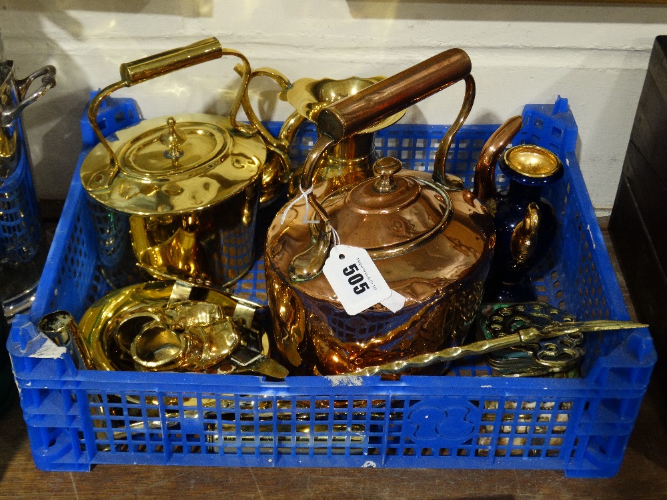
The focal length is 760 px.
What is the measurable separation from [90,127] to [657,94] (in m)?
0.77

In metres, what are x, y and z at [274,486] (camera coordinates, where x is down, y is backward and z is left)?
(0.26, -0.83, 0.06)

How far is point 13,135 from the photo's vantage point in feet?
3.05

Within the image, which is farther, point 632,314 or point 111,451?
point 632,314

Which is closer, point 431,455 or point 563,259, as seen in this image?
point 431,455

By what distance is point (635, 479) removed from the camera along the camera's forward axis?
2.74 feet

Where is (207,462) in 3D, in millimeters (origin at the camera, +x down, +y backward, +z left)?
(232, -831, 137)

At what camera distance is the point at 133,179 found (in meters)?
0.94

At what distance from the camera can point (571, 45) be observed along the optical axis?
3.51 ft

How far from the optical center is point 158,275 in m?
1.01

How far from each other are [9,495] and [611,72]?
3.13 ft

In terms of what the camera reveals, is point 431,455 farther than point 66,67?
No

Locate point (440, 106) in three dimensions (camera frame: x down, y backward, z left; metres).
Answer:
(-0.21, -1.13, -0.16)

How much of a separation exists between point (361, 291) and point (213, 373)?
0.84 feet

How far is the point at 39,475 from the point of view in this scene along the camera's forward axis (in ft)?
2.75

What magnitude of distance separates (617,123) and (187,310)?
70cm

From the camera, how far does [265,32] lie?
3.48 ft

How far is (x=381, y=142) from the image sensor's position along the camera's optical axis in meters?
1.14

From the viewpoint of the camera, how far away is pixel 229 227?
98 centimetres

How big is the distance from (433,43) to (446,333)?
1.50ft

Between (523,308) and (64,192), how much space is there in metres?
0.74
